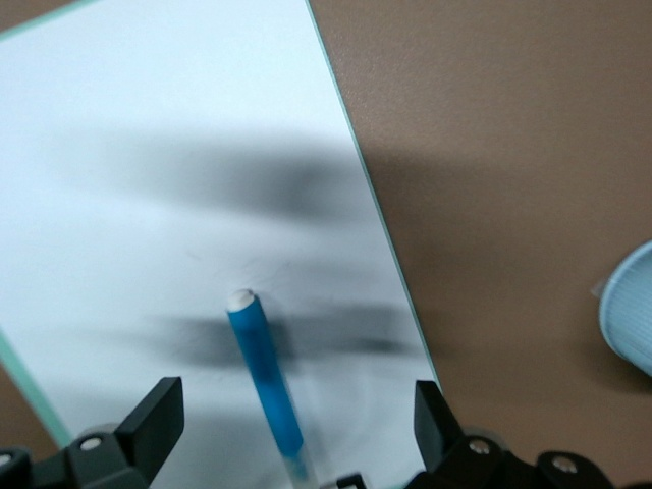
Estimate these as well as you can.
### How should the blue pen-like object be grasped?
It should be gripped gently around the middle of its slender body, with the fingers closing from either side.

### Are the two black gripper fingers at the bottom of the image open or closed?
Open, spread apart

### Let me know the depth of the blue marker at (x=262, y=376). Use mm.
210

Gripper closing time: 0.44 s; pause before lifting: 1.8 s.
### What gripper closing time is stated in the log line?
The stated gripper closing time is 0.44 s.

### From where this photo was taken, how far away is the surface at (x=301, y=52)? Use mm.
180

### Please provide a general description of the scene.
A white board with a thin teal edge lies on a brown surface, and a blue, pen-like object with a pale end is positioned over it. Parts of a black gripper are visible along the bottom, and a light blue, rounded object is partly in view at the right edge. Soft shadows fall across the board and the brown surface.

